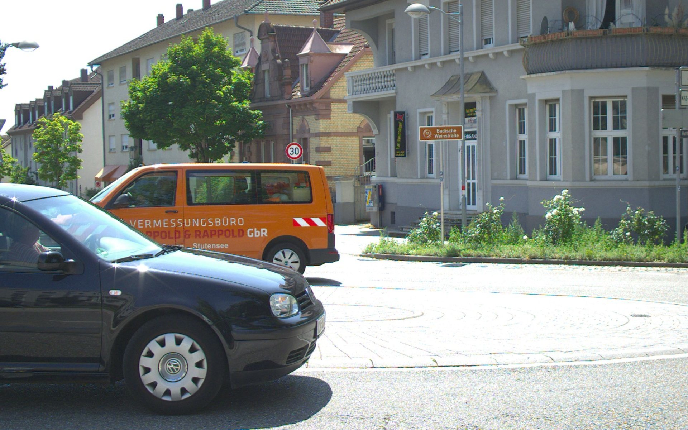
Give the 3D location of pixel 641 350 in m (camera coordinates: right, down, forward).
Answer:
(2.59, 1.20, 10.60)

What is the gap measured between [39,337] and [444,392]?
9.32 feet

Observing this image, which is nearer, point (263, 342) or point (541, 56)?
point (263, 342)

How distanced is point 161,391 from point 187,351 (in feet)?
0.97

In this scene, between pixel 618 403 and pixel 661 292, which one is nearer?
pixel 618 403

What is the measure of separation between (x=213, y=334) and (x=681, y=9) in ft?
90.3

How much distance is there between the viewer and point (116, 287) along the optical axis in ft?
24.7

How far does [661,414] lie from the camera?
7.74 m

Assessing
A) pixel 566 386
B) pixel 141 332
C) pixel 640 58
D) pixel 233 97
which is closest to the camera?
pixel 141 332

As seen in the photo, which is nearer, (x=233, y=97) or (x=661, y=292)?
(x=661, y=292)

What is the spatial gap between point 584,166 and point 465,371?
78.9 ft

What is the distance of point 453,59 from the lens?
1561 inches

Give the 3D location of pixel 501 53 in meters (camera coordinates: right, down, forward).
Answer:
(4.82, -4.71, 37.15)

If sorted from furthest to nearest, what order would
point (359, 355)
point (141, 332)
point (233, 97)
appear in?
point (233, 97) > point (359, 355) > point (141, 332)

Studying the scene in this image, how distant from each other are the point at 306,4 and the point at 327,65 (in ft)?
69.7

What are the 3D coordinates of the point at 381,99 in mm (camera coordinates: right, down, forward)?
(1488, -4093, 45599)

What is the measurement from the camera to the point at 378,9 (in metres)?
44.9

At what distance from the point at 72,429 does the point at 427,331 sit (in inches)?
215

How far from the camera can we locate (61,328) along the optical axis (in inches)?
295

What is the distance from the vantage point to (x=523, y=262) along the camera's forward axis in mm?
24779

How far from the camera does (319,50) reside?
177 ft

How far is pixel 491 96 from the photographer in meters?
37.3

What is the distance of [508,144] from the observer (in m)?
37.2
